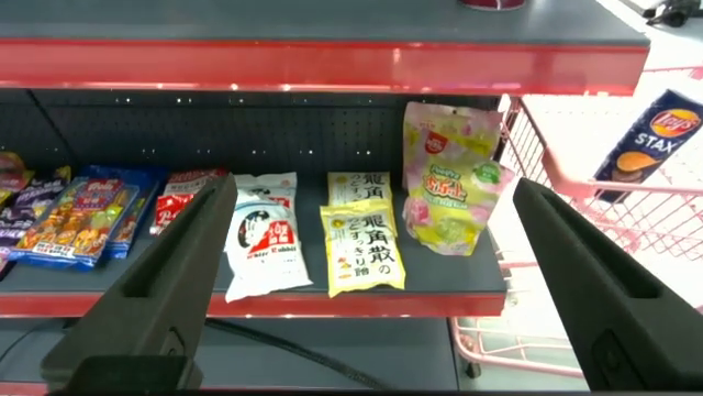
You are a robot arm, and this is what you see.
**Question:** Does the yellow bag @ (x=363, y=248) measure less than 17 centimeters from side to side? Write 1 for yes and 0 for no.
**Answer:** 1

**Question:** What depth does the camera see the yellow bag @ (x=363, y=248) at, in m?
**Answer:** 0.62 meters.

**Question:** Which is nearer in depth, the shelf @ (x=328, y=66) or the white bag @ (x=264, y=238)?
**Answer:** The shelf is nearer the lens.

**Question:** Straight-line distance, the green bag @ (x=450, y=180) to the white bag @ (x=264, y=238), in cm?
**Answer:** Straight line: 32 centimeters.

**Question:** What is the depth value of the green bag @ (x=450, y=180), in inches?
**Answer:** I'd say 22 inches.

